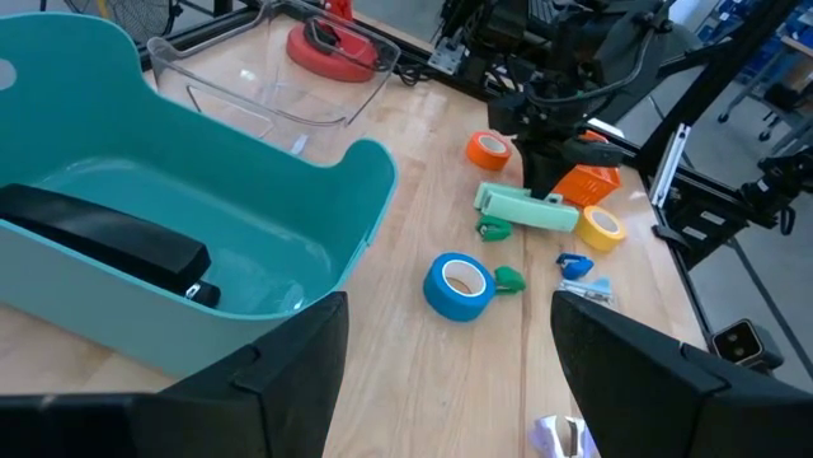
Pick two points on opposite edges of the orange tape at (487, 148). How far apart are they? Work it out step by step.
True span ≈ 6.0 cm
Edges: (469, 141), (508, 161)
Span in the image = √((508 − 469)² + (161 − 141)²) = 44 px
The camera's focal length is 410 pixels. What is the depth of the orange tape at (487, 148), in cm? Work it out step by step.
Distance = focal length × true span ÷ span in the image = 410 × 6.0 ÷ 44 = 55.9 cm
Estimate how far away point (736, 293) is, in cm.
219.2
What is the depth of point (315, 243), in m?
0.359
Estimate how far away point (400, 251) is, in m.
0.402
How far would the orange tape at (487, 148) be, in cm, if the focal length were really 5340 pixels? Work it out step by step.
Distance = focal length × true span ÷ span in the image = 5340 × 6.0 ÷ 44 = 728.2 cm
